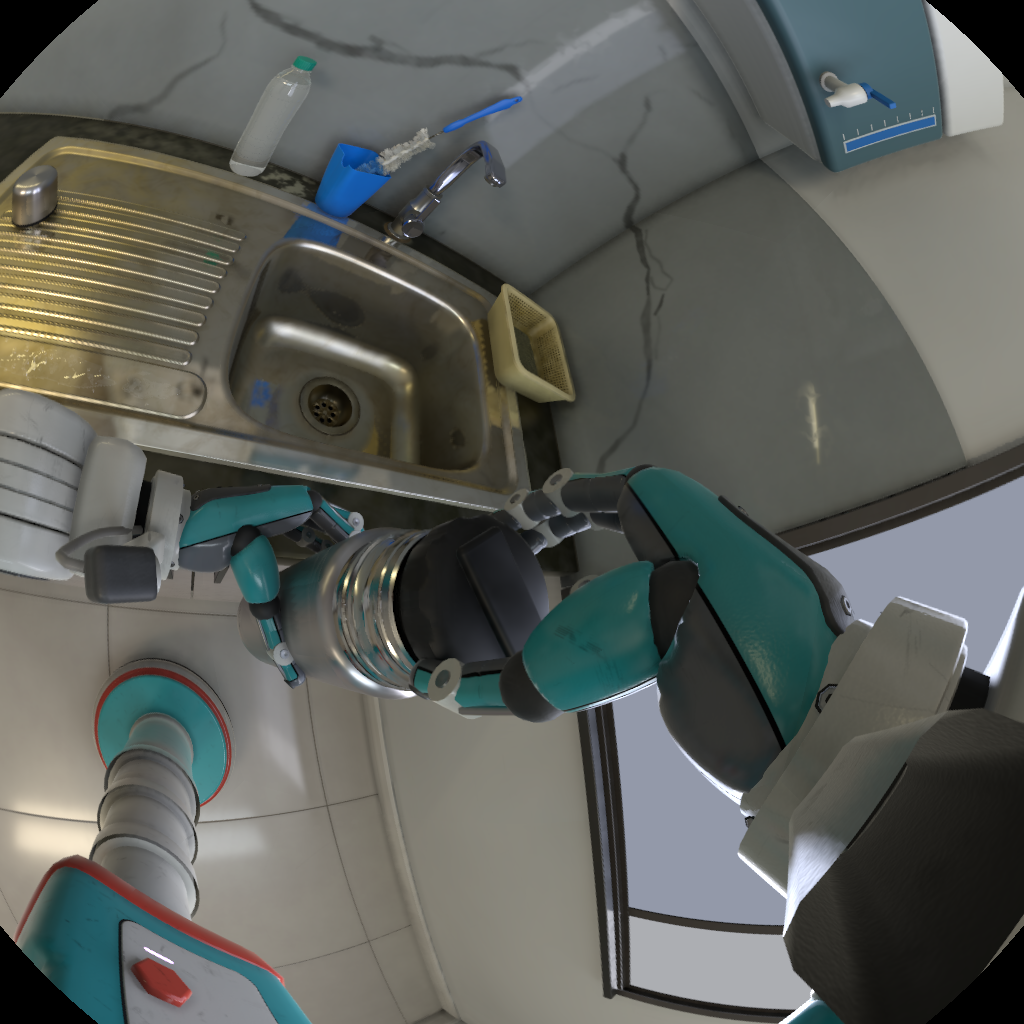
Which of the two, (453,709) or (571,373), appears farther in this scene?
(571,373)

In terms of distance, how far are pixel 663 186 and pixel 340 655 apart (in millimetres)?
847

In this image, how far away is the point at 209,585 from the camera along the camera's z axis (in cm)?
58.9

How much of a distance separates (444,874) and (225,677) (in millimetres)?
823

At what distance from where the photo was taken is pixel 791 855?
0.56 inches

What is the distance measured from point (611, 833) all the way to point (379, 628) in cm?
66.3

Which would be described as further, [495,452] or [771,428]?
[495,452]

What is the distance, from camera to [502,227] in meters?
0.62

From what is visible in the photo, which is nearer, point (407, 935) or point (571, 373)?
point (571, 373)

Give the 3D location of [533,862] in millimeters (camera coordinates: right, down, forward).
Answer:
(45, 727, 596)

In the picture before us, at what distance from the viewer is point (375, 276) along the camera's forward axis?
0.52m

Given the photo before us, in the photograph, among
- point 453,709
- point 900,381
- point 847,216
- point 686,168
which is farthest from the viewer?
point 686,168

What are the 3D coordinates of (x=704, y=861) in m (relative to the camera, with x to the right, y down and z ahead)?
(0.295, 0.535, 0.388)

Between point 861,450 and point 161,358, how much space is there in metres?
0.78

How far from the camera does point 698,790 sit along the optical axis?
0.43 m

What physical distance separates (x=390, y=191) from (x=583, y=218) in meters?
0.36

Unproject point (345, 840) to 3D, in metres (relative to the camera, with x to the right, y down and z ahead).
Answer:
(-0.522, 1.030, 0.864)

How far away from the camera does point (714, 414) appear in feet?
1.65

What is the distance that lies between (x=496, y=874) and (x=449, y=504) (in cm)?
87.5

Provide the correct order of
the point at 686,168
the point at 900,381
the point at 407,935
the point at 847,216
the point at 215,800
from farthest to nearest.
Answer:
the point at 407,935
the point at 215,800
the point at 686,168
the point at 847,216
the point at 900,381

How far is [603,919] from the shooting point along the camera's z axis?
42.9 cm

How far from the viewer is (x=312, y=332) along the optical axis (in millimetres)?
585

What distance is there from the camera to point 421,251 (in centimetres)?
58.9
